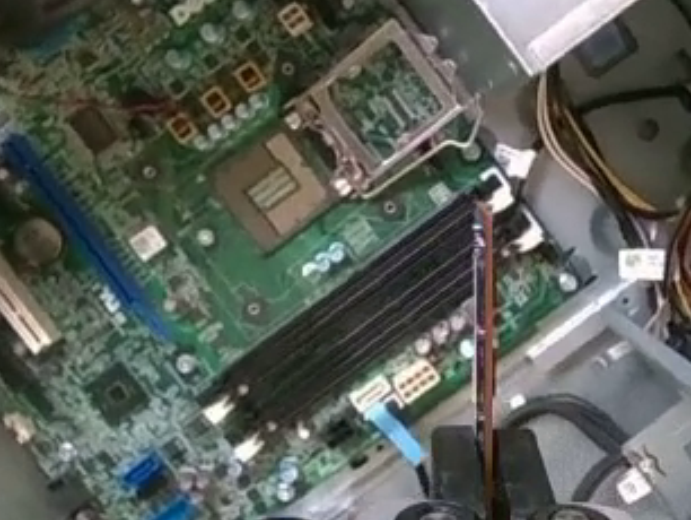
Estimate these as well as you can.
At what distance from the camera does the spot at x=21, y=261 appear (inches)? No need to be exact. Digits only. 16
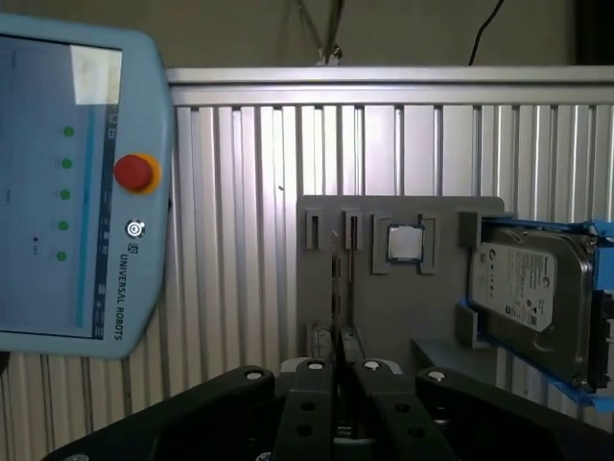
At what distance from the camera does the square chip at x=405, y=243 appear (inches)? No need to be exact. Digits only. 14
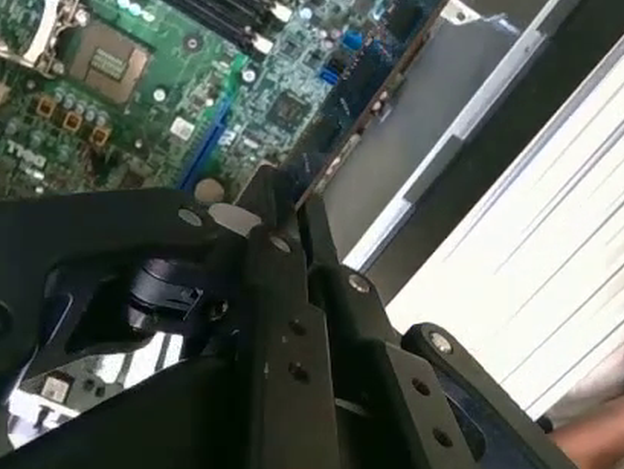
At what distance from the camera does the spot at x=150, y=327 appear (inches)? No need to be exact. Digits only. 4
